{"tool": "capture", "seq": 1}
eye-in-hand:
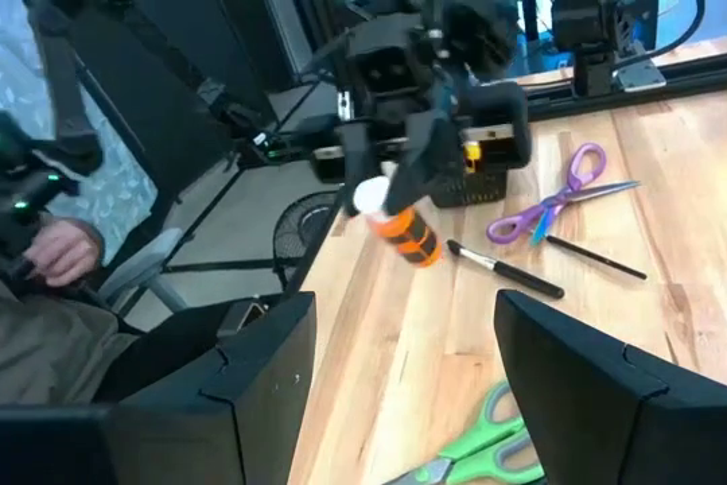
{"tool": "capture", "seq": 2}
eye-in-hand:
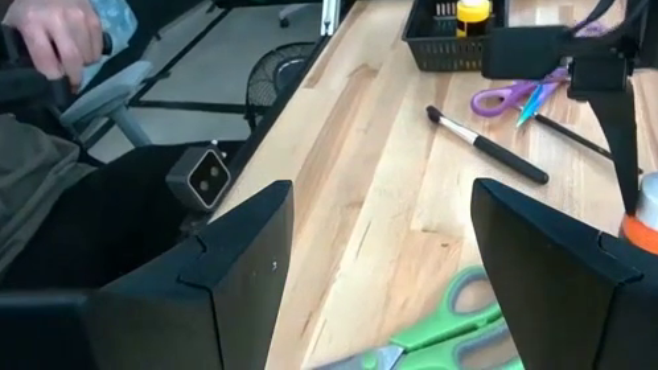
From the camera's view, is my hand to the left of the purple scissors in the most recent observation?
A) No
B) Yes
B)
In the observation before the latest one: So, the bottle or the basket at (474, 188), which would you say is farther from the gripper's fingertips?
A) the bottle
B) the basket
B)
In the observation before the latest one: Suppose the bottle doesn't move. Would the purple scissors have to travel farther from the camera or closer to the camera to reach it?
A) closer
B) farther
A)
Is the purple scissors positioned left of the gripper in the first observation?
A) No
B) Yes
A)
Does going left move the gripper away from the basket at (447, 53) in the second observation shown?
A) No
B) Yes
B)
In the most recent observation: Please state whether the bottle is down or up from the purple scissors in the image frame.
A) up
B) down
A)
